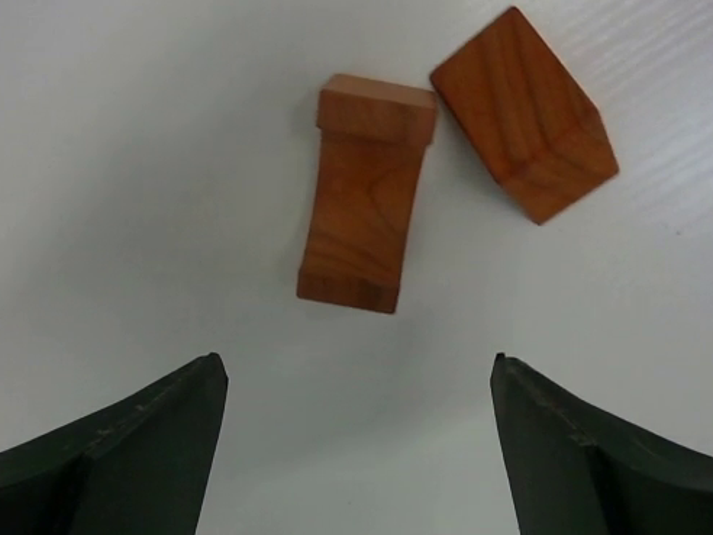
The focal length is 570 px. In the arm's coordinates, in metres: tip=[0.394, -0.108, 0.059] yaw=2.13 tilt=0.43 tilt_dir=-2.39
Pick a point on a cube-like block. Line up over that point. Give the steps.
Cube-like block: at (523, 113)
Where the gripper would land: (366, 317)
Error right in the image ≈ 0.043 m
Error up in the image ≈ 0.061 m
Image right, in the arm's axes = (cos(yaw), sin(yaw)) = (cos(2.13), sin(2.13)) = (-0.531, 0.848)
Image up, in the arm's axes = (-sin(yaw), cos(yaw)) = (-0.848, -0.531)
Move = error right × image right + error up × image up = 0.043 × (-0.531, 0.848) + 0.061 × (-0.848, -0.531) = (-0.075, 0.004) m
Target = tip + move = (0.394, -0.108) + (-0.075, 0.004) = (0.319, -0.104) m
Length of the move = √((-0.075)² + 0.004²) = 0.075 m
Lined up to begin with (within 0.02 m)? 0.075 ≥ 0.02, so no
